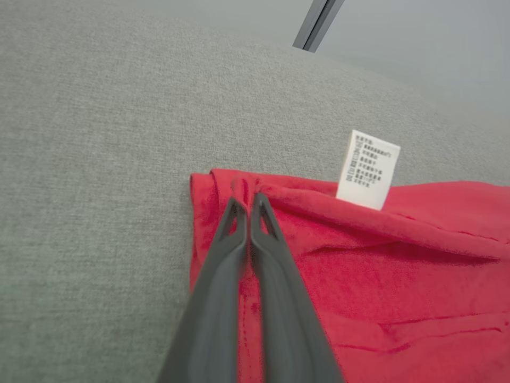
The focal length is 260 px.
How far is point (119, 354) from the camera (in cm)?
10.0
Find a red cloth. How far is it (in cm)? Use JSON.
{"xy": [420, 276], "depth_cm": 15.9}
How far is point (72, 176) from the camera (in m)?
0.13
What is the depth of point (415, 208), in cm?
17.1
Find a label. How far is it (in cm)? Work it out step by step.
Location: (367, 170)
Edges: (358, 205), (377, 138)
Size in the image = sqrt((377 - 358)^2 + (205 - 138)^2) = 70 px
Physical size ≈ 3.2 cm
Depth = focal length * physical size / size in the image = 260 * 3.2 / 70 = 11.9 cm
